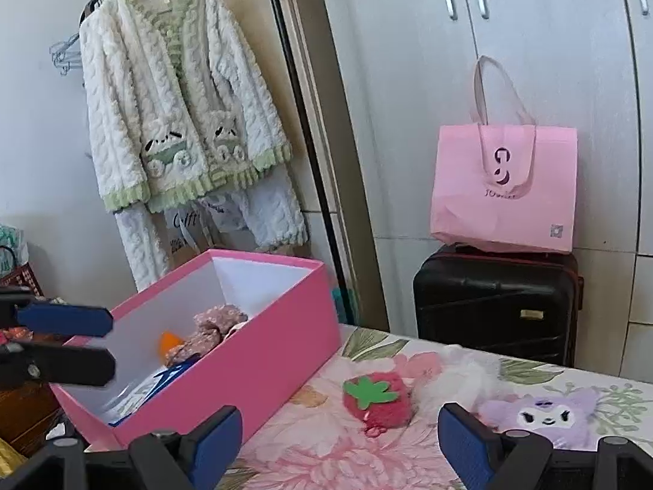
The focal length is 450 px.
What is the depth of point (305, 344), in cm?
47.5
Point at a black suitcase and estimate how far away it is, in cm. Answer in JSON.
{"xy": [499, 303], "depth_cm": 87.0}
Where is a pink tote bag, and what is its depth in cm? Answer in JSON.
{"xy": [505, 184], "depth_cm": 84.5}
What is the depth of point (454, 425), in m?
0.12
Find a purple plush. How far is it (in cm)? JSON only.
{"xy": [556, 417], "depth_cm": 32.1}
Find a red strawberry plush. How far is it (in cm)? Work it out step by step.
Pixel: (376, 398)
Edges: (350, 413), (408, 391)
Apparent span = √((408 - 350)² + (413 - 391)²) = 62 px
Physical span ≈ 5.8 cm
Depth = focal length · physical span / apparent span = 450 · 5.8 / 62 = 42.1 cm
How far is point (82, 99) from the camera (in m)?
1.31
